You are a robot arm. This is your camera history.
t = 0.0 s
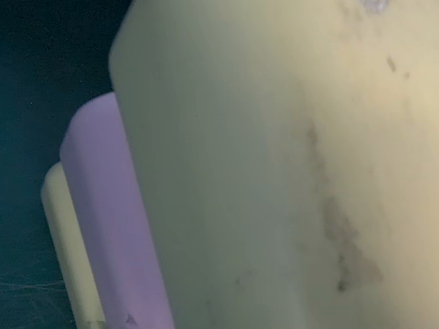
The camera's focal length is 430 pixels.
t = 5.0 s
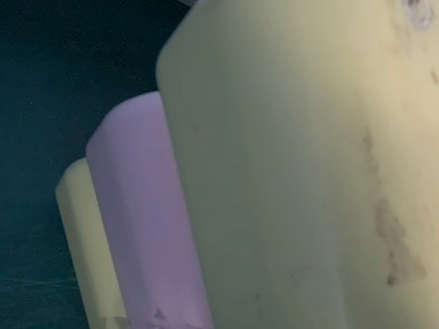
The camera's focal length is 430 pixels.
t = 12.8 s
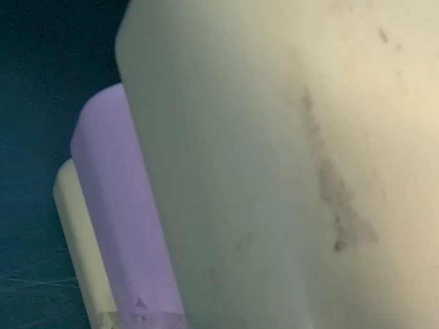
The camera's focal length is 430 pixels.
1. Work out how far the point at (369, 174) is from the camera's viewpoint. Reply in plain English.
0.077 metres from the camera.
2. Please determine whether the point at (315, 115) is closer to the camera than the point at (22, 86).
yes
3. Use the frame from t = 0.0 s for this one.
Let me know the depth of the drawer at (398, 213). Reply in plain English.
Maybe 0.075 metres.
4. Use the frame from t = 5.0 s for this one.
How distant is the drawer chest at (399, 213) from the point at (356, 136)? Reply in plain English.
I'd say 0.016 metres.
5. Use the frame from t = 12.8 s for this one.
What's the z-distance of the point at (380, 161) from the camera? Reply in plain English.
About 0.078 metres from the camera.
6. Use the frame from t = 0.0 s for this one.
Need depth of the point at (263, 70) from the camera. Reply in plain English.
The point at (263, 70) sits about 0.074 metres away.
